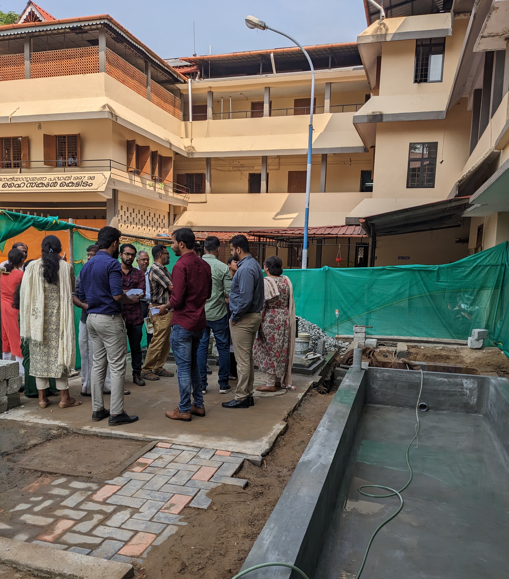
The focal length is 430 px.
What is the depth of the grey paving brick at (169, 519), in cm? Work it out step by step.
Opposite edges: (152, 518), (186, 523)
Physical size ≈ 22.2 cm
Size in the image = √((186 - 152)² + (523 - 518)²) = 34 px
Distance from the camera = focal length · physical size / size in the image = 430 · 22.2 / 34 = 280.8 cm
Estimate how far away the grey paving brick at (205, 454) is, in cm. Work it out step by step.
Opposite edges: (195, 457), (215, 450)
Physical size ≈ 18.0 cm
Size in the image = √((215 - 195)² + (457 - 450)²) = 21 px
Distance from the camera = focal length · physical size / size in the image = 430 · 18.0 / 21 = 368.6 cm
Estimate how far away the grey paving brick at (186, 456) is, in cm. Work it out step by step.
Opposite edges: (174, 461), (196, 453)
Physical size ≈ 20.4 cm
Size in the image = √((196 - 174)² + (461 - 453)²) = 23 px
Distance from the camera = focal length · physical size / size in the image = 430 · 20.4 / 23 = 381.4 cm
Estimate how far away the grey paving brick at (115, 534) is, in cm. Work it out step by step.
Opposite edges: (94, 530), (131, 536)
Physical size ≈ 23.1 cm
Size in the image = √((131 - 94)² + (536 - 530)²) = 37 px
Distance from the camera = focal length · physical size / size in the image = 430 · 23.1 / 37 = 268.5 cm
